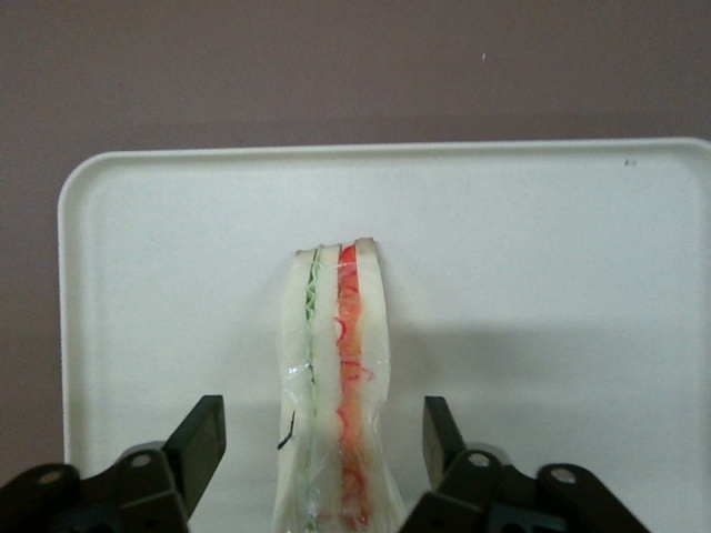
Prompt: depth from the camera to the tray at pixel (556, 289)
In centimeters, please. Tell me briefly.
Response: Maybe 24.5 centimeters.

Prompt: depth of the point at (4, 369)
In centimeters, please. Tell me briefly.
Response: Maybe 25.7 centimeters.

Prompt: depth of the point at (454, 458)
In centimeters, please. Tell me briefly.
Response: Maybe 11.3 centimeters.

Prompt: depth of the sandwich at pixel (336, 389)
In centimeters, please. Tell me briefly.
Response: Maybe 19.7 centimeters.

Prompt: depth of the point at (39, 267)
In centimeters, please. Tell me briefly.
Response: Maybe 25.6 centimeters.

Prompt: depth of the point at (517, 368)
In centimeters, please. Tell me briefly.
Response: Maybe 24.6 centimeters.

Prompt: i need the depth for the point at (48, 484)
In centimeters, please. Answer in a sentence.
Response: It's about 9.9 centimeters away.

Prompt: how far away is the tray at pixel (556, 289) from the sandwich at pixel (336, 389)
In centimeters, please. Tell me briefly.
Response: ~13.9 centimeters

